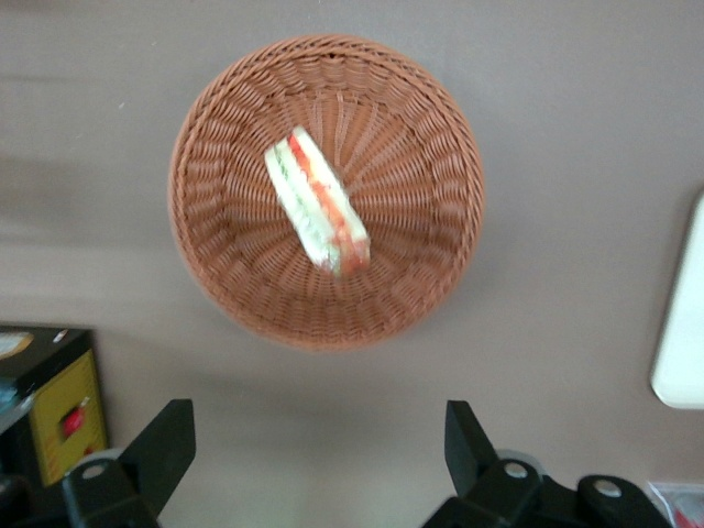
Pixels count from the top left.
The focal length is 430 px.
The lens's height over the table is 451 mm.
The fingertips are 310 mm off the table.
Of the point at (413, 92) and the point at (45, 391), the point at (413, 92) is lower.
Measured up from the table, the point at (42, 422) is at 103 mm.
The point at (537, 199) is 0 mm above the table.
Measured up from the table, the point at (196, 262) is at 57 mm.
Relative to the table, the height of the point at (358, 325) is 43 mm.
